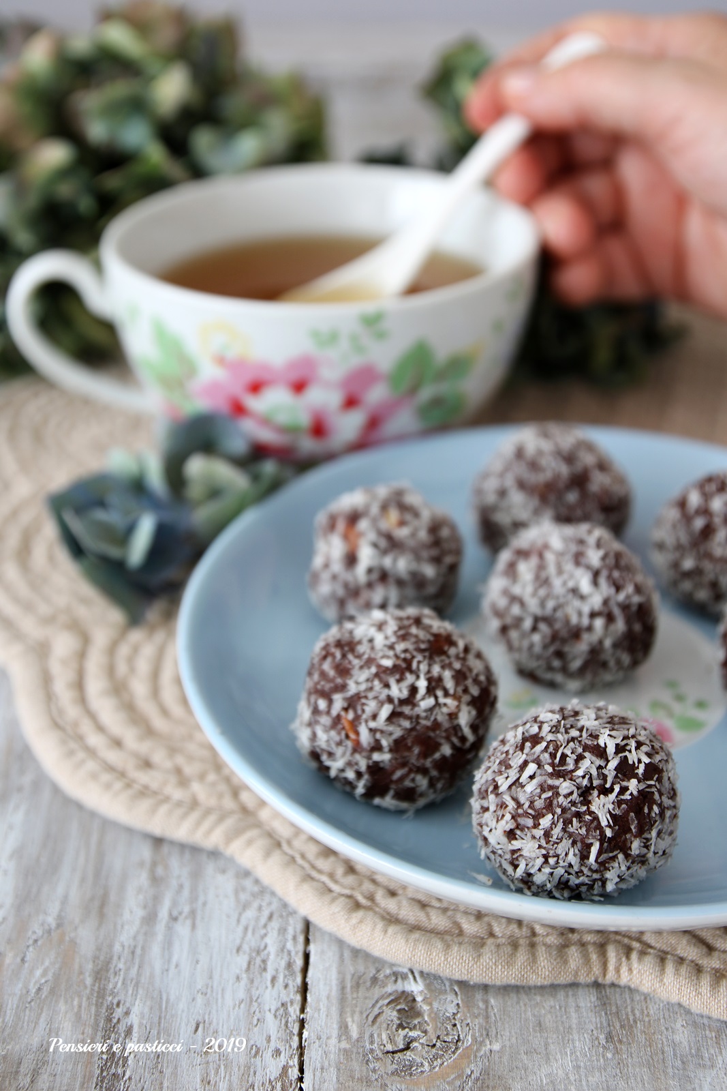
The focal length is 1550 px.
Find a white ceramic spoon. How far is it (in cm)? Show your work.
Pixel: (432, 221)
Edges: (321, 303), (601, 38)
Apparent size = √((601 − 321)² + (303 − 38)²) = 386 px
Actual size ≈ 9.6 cm
Depth = focal length × actual size ÷ apparent size = 1550 × 9.6 ÷ 386 = 38.5 cm
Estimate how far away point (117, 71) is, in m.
0.423
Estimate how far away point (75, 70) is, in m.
0.421
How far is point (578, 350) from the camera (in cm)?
42.2
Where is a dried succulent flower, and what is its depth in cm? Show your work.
Pixel: (161, 507)
Edges: (78, 564), (249, 446)
Apparent size = √((249 − 78)² + (564 − 446)²) = 208 px
Actual size ≈ 4.6 cm
Depth = focal length × actual size ÷ apparent size = 1550 × 4.6 ÷ 208 = 34.3 cm
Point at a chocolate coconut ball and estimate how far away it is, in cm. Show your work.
Pixel: (577, 802)
Edges: (474, 824), (675, 780)
Apparent size = √((675 − 474)² + (824 − 780)²) = 206 px
Actual size ≈ 3.4 cm
Depth = focal length × actual size ÷ apparent size = 1550 × 3.4 ÷ 206 = 25.6 cm
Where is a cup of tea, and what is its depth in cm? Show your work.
Pixel: (277, 347)
Edges: (7, 308), (525, 308)
Apparent size = 525 − 7 = 518 px
Actual size ≈ 12.4 cm
Depth = focal length × actual size ÷ apparent size = 1550 × 12.4 ÷ 518 = 37.1 cm
